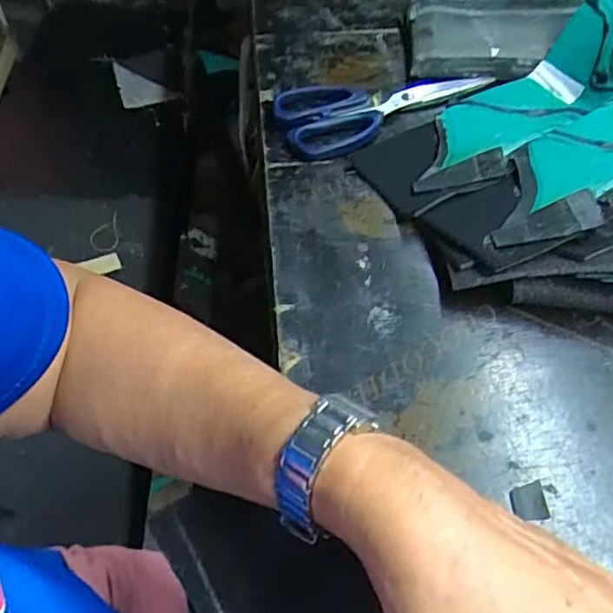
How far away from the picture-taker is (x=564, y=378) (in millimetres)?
334

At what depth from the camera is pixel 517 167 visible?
0.401 meters

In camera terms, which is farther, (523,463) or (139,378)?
(523,463)

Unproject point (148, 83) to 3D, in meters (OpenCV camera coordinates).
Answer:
(-0.251, -0.352, 0.932)

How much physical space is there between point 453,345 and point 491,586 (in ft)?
0.592

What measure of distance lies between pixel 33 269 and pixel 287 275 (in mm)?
161

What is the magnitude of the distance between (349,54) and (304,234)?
198mm

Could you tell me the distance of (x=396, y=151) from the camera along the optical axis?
0.431m

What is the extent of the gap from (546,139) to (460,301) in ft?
0.462

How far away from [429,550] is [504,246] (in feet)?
0.705

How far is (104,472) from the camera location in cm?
55.6

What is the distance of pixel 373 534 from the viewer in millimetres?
194

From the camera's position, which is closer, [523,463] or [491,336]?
[523,463]

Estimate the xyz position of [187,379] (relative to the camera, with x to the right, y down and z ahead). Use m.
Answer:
(-0.052, 0.032, 0.257)

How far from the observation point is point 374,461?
20.9cm

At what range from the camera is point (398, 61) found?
1.621ft

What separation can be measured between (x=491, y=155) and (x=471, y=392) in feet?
0.577

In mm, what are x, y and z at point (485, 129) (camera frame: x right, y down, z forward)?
(129, -127, 424)

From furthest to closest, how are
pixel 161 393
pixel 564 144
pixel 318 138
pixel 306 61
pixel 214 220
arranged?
pixel 214 220 > pixel 306 61 > pixel 318 138 > pixel 564 144 > pixel 161 393

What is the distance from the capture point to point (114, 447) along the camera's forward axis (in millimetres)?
278

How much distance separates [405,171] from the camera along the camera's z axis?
41.5 centimetres

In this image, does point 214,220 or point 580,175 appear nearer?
point 580,175

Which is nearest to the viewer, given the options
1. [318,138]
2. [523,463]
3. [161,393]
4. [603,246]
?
[161,393]
